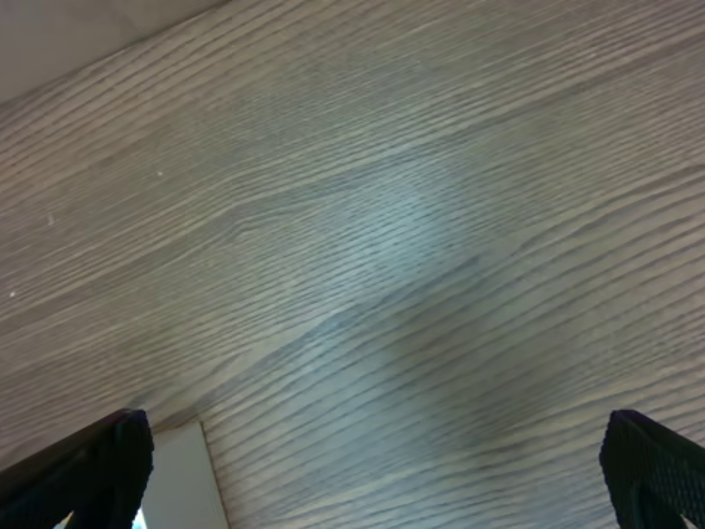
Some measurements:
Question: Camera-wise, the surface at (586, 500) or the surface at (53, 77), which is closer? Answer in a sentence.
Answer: The surface at (586, 500) is the nearer one.

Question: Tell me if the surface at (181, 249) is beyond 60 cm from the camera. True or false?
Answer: False

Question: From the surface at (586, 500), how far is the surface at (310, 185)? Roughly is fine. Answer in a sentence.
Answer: It's about 29 cm.

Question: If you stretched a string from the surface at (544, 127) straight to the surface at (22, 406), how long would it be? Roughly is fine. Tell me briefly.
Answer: Just about 44 cm.

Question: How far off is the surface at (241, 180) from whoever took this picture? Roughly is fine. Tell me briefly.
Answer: Estimated at 36 cm.

